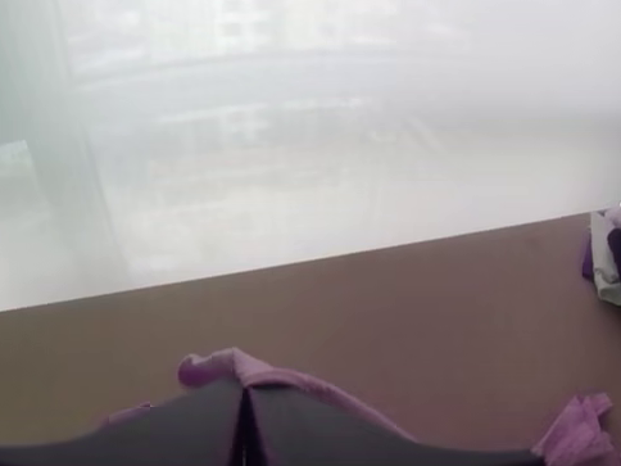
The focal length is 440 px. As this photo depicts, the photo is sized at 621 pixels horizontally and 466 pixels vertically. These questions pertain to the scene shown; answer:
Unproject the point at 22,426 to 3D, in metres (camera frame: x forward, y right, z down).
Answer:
(0.375, -0.310, 0.211)

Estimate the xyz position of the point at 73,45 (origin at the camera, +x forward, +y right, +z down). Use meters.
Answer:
(0.452, -0.278, -0.238)

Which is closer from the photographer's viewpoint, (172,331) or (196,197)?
(172,331)

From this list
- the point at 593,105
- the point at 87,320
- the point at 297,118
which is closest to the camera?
the point at 87,320

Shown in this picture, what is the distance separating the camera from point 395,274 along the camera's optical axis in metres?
0.59

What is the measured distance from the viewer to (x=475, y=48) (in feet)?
2.06

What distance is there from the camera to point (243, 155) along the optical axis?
0.64m

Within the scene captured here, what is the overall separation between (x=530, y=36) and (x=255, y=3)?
46.7 centimetres

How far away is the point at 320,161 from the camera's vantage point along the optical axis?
685 mm

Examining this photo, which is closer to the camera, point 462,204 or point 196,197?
point 196,197

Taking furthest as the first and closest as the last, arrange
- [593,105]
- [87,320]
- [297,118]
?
1. [593,105]
2. [297,118]
3. [87,320]

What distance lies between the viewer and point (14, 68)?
1.438 feet

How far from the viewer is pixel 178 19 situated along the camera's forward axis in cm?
48.1

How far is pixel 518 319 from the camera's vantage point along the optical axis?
0.55 metres

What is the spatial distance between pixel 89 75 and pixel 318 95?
315mm

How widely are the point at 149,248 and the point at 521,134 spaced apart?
2.340ft

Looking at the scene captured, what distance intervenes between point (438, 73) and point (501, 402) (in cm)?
47.6

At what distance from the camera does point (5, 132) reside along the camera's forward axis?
19.16 inches

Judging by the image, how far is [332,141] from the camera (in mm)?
671

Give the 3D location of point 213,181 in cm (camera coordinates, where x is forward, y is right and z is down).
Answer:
(65.1, -14.4, -7.8)

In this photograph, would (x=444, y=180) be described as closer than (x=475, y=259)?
No

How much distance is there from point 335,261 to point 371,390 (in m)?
0.20

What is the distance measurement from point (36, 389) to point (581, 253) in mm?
839
